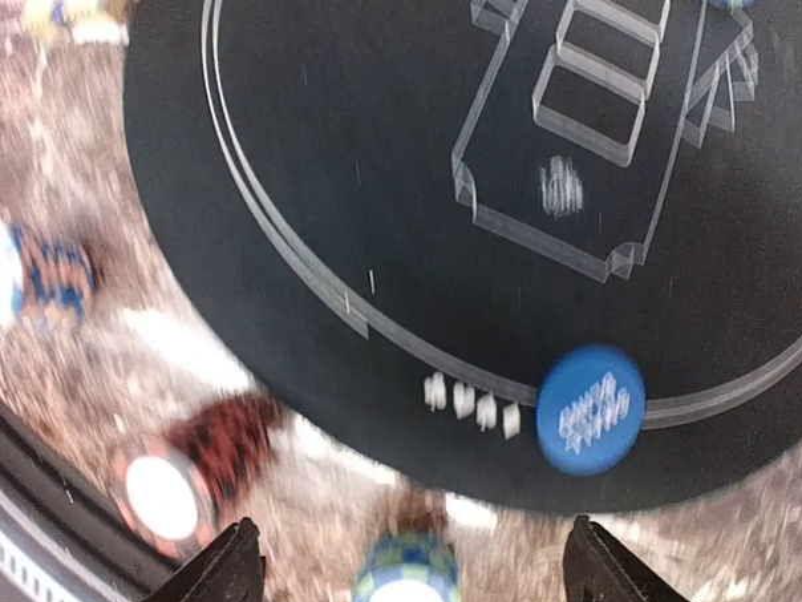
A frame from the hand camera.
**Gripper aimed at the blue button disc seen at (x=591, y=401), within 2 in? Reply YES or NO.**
NO

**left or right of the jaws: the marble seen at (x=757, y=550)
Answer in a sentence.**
With the gripper as reference, the marble seen at (x=757, y=550) sits to the right.

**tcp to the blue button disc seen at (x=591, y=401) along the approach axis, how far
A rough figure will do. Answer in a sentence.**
The fingertips would draw even with the blue button disc seen at (x=591, y=401) after a forward move of 8 cm.

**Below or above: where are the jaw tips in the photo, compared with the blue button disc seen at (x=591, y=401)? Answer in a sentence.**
In the photo, the jaw tips are below the blue button disc seen at (x=591, y=401).

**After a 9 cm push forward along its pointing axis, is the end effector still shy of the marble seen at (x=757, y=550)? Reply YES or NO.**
NO

